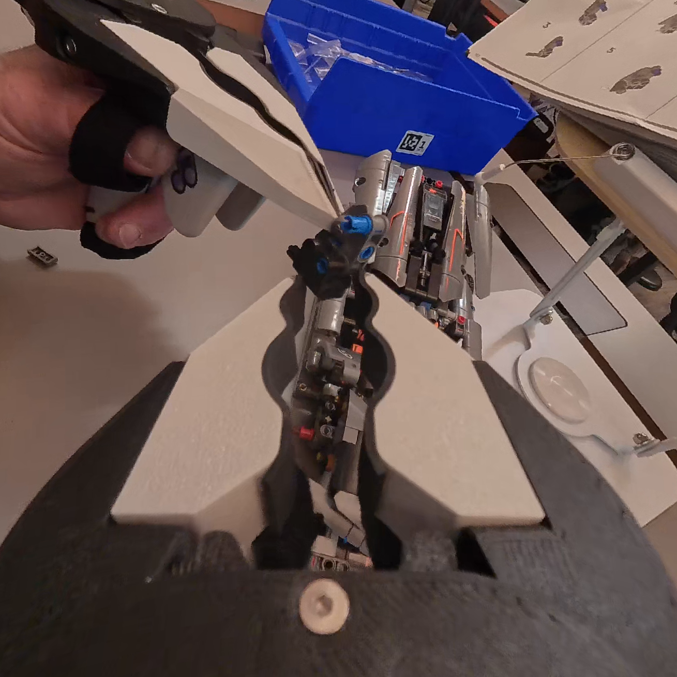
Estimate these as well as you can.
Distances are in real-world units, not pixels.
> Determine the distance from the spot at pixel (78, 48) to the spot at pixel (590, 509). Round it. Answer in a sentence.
That's roughly 0.18 m.
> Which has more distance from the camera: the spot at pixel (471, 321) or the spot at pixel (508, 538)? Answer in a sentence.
The spot at pixel (471, 321) is farther.
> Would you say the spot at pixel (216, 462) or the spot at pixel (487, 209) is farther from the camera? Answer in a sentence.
The spot at pixel (487, 209) is further.
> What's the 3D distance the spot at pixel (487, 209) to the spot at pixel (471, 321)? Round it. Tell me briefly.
approx 0.10 m
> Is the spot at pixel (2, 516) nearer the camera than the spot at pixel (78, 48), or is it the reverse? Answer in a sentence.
Pretty sure it's the spot at pixel (78, 48).
